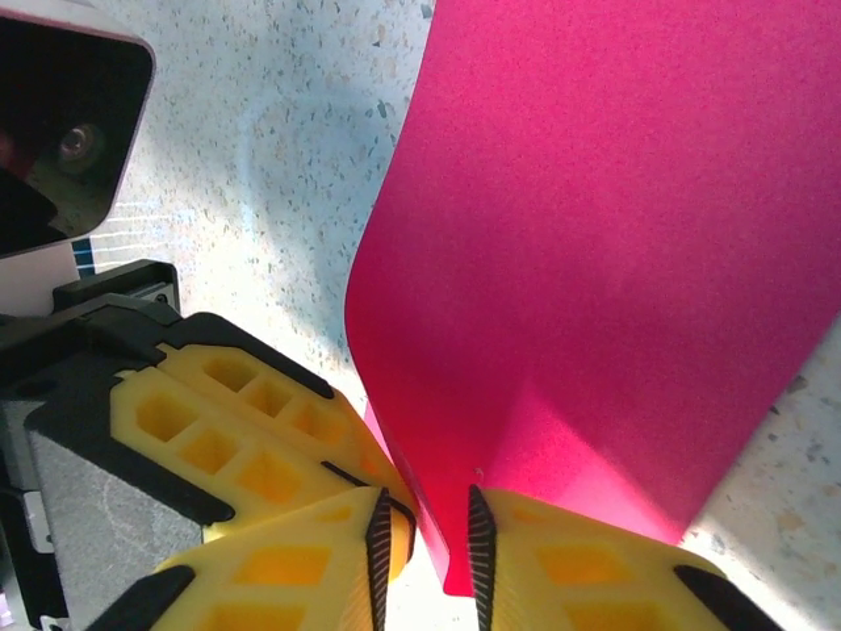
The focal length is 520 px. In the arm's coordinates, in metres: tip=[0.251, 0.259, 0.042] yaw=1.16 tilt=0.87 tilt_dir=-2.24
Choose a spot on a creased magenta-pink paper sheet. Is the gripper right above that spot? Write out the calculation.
Creased magenta-pink paper sheet: pixel (597, 272)
Going straight down, the gripper lands at: (547, 447)
Offset right in the image ≈ 0.009 m
Offset up in the image ≈ 0.041 m
Image right, in the arm's axes = (cos(yaw), sin(yaw)) = (cos(1.16), sin(1.16)) = (0.399, 0.917)
Image up, in the arm's axes = (-sin(yaw), cos(yaw)) = (-0.917, 0.399)
Move = offset right × image right + offset up × image up = 0.009 × (0.399, 0.917) + 0.041 × (-0.917, 0.399) = (-0.034, 0.025) m
Target = tip + move = (0.251, 0.259) + (-0.034, 0.025) = (0.217, 0.284) m
Distance to move = √((-0.034)² + 0.025²) = 0.042 m
Lined up (within 0.02 m)? 0.042 ≥ 0.02, so no
